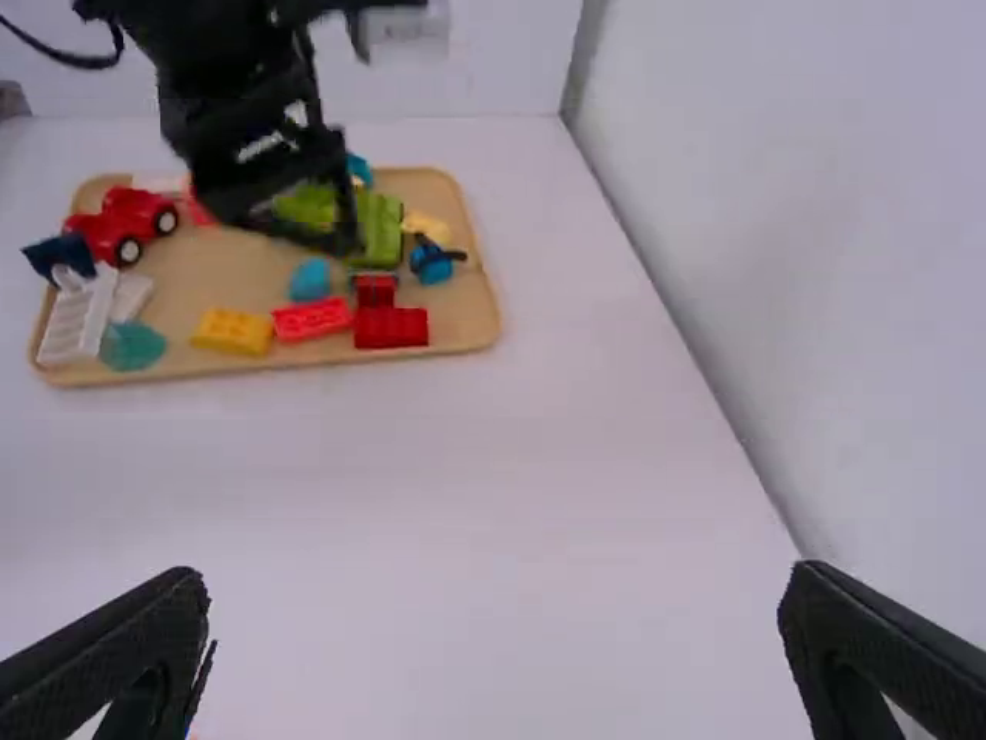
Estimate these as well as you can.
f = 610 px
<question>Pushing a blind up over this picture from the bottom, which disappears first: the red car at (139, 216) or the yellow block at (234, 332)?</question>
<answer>The yellow block</answer>
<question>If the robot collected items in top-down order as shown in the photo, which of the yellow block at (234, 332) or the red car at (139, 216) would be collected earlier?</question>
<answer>The red car</answer>
